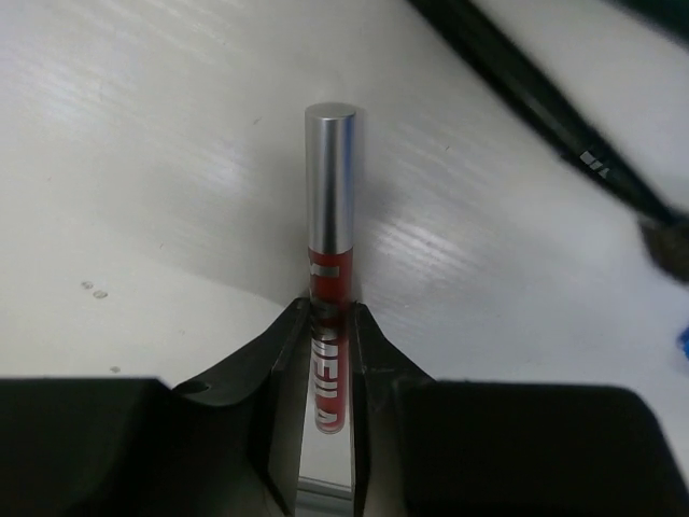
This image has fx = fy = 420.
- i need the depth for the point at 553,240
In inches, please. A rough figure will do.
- The estimated depth of the point at 553,240 from the camera is 6 in.
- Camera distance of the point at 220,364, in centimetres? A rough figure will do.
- The point at 220,364 is at a depth of 9 cm.
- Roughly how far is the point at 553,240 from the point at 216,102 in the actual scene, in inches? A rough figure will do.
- The 3D distance between the point at 553,240 and the point at 216,102 comes to 4 in.
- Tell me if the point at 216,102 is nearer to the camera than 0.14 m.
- yes
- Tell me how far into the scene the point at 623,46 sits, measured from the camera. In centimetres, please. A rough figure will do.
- Along the camera's viewing axis, the point at 623,46 is 11 cm out.
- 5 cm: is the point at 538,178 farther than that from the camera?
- yes
